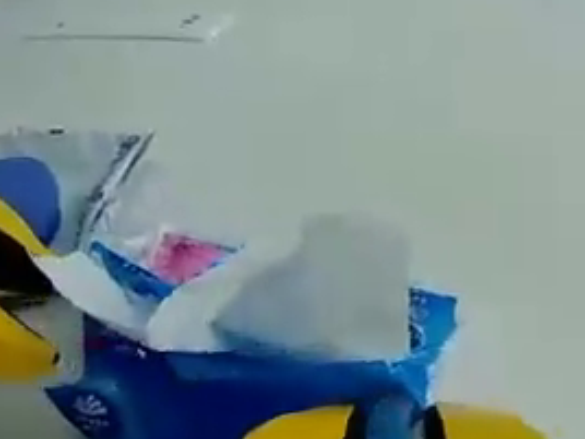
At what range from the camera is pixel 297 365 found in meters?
0.122

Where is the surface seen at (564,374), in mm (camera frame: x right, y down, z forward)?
(107, 65, 157)

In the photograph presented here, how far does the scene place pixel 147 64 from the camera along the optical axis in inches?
14.60

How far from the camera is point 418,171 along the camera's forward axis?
9.65 inches

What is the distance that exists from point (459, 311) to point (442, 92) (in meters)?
0.168

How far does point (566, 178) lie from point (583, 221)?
33mm

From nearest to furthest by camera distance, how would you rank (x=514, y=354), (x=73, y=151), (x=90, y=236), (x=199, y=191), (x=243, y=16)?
(x=514, y=354), (x=90, y=236), (x=199, y=191), (x=73, y=151), (x=243, y=16)

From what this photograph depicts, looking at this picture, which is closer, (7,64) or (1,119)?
(1,119)

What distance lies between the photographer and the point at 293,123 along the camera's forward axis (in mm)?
286

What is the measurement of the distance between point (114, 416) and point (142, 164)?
168mm

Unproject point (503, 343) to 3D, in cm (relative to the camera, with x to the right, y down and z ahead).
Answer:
(8.5, 5.3, 17.2)

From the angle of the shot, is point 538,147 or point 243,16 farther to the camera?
point 243,16

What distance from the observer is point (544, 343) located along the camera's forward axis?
0.168 m

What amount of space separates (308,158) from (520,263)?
130 millimetres

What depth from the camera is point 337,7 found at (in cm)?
40.7

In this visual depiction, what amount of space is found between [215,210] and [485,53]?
24.4 cm

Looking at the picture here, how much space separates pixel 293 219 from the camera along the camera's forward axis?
0.232m

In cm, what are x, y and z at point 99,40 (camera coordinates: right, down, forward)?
(-21.1, -18.2, 43.2)

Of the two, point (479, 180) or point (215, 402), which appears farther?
point (479, 180)

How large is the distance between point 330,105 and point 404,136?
0.057 metres

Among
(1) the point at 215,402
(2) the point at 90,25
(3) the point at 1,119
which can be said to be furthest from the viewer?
(2) the point at 90,25

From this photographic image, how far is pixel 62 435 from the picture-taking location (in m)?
0.169

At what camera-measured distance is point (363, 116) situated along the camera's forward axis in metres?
0.283
